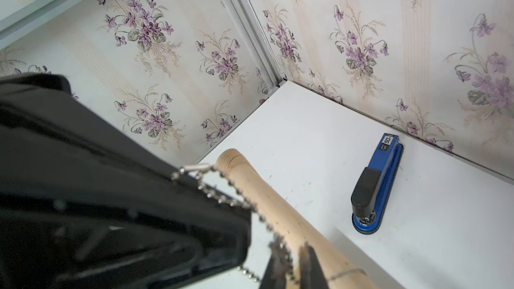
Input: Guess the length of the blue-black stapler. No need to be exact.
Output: 152 mm end to end.
